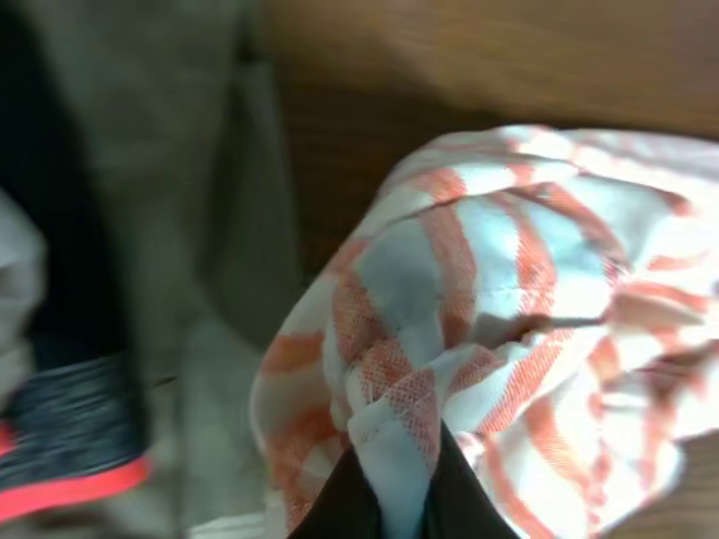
Q: How far is point (231, 384) from where the picture was taken?
A: 224 mm.
Q: Compare the depth of point (241, 404) and point (694, 131); which is closer to the camera?
A: Point (241, 404).
Q: how far away is point (646, 499) from point (694, 131)
A: 246 mm.
Q: Is point (584, 87) in front of point (134, 369), as seen from the camera? True or false?
A: False.
Q: Depth of point (247, 160) from the viewer?
A: 233 mm.
Q: Distance of point (646, 499) from the lens?
A: 281 mm.
